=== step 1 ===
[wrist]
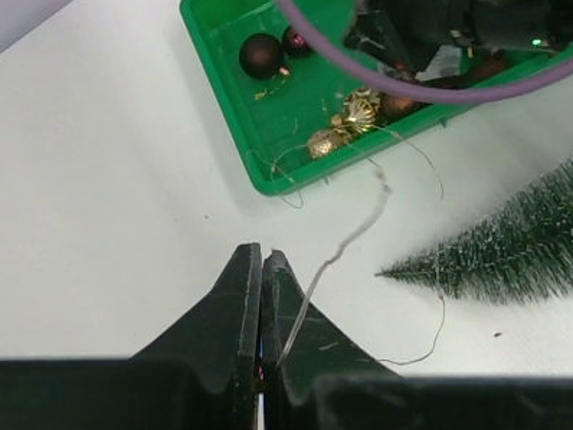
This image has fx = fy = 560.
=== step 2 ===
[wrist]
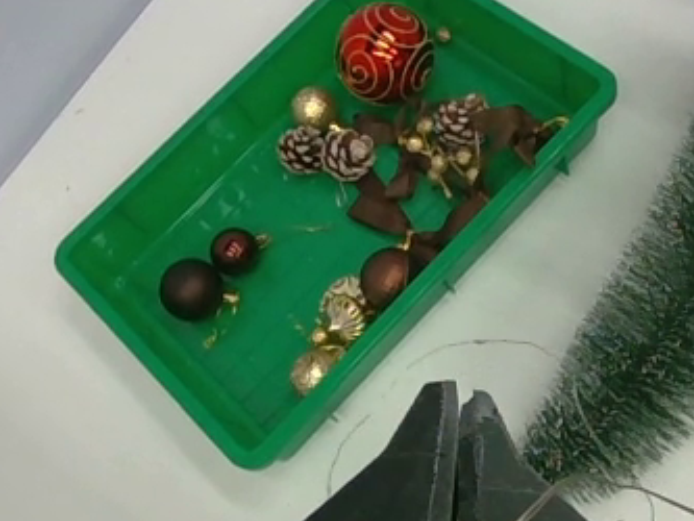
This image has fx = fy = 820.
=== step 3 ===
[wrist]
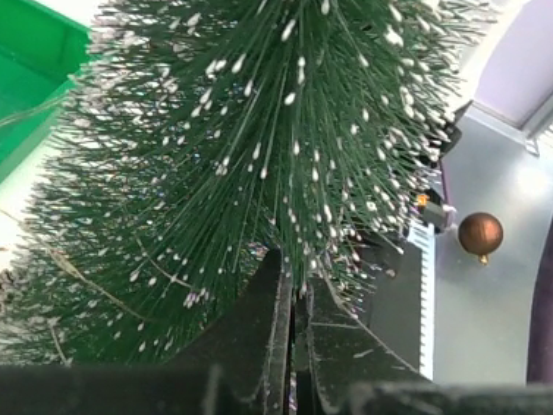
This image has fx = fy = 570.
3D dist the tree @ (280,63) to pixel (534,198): 76.5cm
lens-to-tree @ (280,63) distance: 11.6cm
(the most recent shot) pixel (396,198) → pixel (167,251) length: 5.6cm
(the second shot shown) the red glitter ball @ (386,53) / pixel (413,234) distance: 13.8cm
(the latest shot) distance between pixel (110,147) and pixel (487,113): 85.6cm
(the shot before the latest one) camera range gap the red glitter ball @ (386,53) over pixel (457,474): 52.1cm
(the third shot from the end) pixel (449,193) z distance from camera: 53.8cm
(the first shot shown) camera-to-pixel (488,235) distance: 48.6cm
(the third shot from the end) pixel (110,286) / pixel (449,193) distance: 35.3cm
